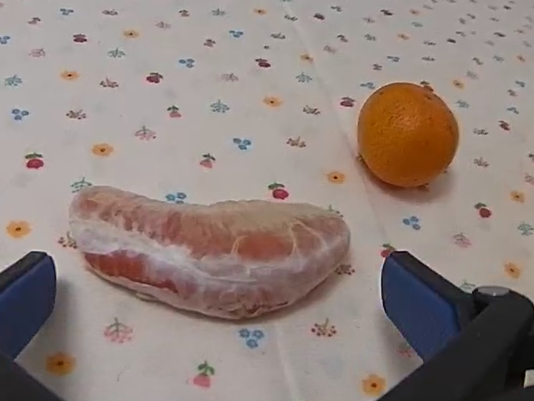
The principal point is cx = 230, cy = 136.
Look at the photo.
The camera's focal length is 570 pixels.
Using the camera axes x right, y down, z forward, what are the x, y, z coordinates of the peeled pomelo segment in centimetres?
(-0.3, 3.5, 15.5)

